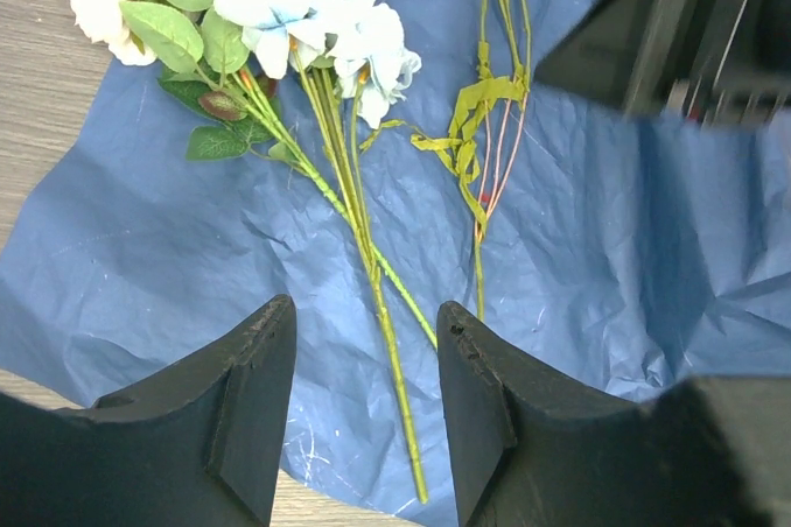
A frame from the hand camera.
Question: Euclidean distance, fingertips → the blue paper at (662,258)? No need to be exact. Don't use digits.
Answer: Two hundred ninety millimetres

